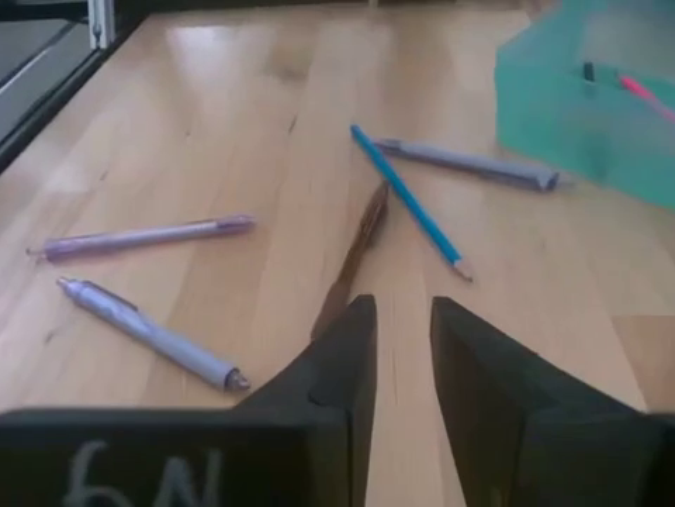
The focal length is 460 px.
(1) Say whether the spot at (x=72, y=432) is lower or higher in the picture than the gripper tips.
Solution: Lower
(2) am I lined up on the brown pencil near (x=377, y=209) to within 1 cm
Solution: No
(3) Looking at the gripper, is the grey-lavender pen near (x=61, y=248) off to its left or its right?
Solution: Left
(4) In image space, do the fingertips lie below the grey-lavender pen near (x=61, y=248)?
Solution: Yes
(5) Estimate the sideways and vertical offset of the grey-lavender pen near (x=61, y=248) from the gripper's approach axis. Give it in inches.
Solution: Left 7.9 in and down 1.7 in
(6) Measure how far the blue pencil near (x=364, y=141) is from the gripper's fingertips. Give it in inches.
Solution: 10.4 in
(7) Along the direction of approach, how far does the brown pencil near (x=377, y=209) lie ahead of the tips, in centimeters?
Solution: 19.4 cm
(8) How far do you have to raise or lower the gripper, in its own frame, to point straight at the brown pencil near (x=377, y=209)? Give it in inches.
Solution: Down 0.9 in
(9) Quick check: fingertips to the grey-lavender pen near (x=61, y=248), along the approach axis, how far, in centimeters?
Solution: 17.4 cm
